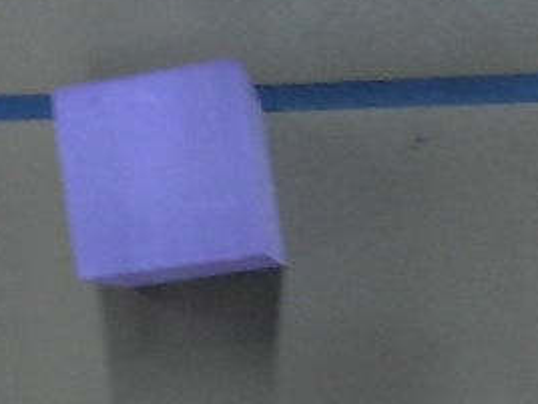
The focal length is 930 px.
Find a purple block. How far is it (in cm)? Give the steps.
Location: (163, 151)
Endpoints: (66, 190), (268, 160)
Span in pixels = √((268 - 66)² + (190 - 160)²) = 204 px
Physical span ≈ 6.6 cm
Distance = focal length · physical span / span in pixels = 930 · 6.6 / 204 = 30.1 cm
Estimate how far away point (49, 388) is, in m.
0.354
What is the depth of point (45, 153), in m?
0.356
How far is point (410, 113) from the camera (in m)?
0.328
